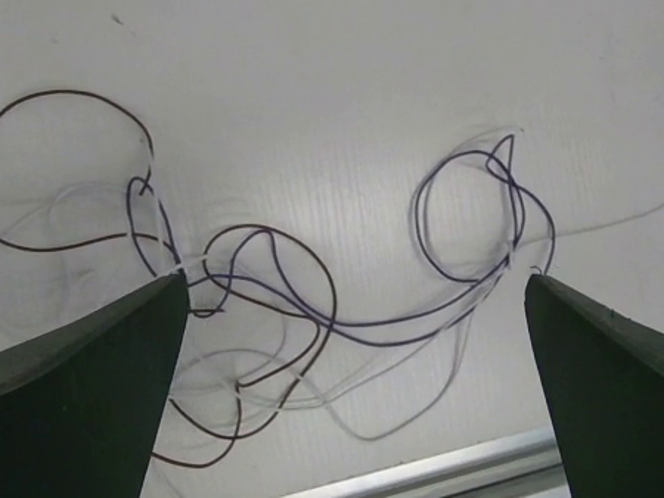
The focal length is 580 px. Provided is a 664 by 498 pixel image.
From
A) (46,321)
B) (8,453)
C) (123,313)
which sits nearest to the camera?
(8,453)

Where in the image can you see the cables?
[313,299]

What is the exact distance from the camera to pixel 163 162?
0.311m

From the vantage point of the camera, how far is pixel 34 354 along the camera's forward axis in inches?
3.71

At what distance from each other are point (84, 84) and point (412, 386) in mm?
249

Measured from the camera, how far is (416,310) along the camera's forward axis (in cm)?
34.4

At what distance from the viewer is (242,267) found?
32.1 centimetres

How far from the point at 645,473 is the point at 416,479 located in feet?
0.931

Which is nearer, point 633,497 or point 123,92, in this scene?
point 633,497

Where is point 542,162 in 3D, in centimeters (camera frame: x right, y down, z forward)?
(13.0, -5.4, 35.7)

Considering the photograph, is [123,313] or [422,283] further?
[422,283]

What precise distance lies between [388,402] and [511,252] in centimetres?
11.8

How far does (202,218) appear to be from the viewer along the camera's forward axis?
31.6cm

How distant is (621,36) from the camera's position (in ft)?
1.196

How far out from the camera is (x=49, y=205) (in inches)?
11.81

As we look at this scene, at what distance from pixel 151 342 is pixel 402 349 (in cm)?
23.5

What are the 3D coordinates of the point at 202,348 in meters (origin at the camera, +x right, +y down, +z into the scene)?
(-0.073, 0.055, 0.320)

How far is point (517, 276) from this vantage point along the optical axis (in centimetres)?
35.7
